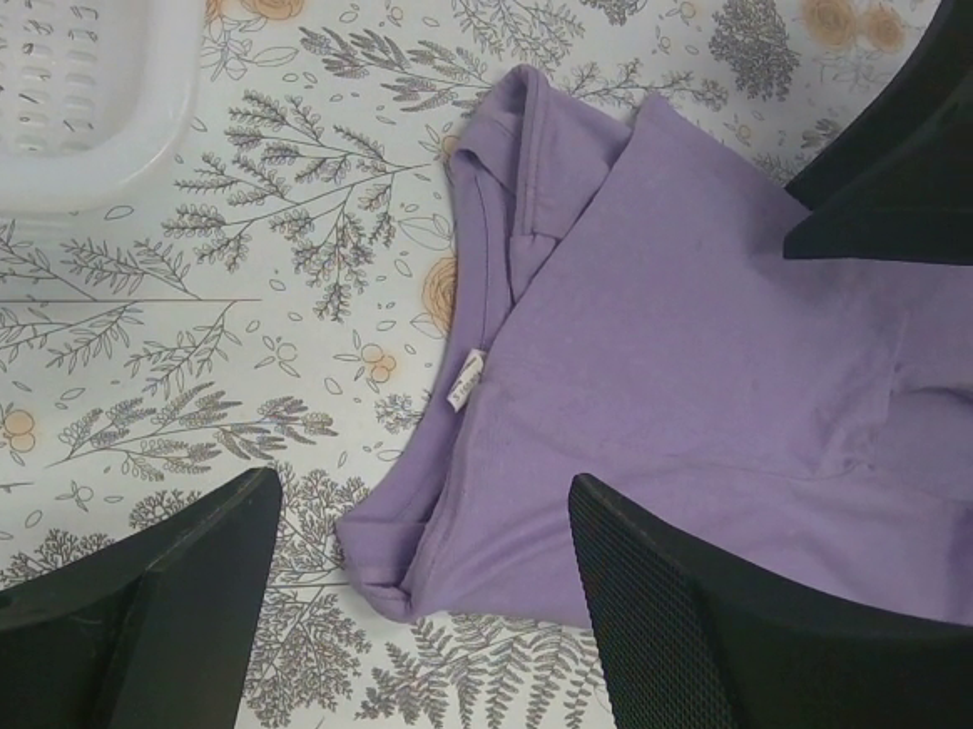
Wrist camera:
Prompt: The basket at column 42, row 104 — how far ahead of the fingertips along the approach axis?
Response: 17.6cm

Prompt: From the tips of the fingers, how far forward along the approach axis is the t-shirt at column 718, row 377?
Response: 14.6cm

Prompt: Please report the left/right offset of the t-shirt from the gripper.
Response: 15.1cm to the right

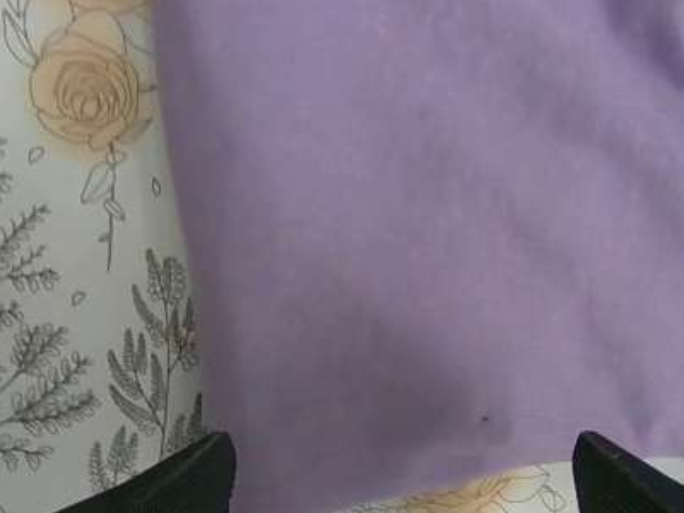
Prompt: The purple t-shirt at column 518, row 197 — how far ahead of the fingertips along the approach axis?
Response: 8.1cm

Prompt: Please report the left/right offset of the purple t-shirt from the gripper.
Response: 3.3cm to the right

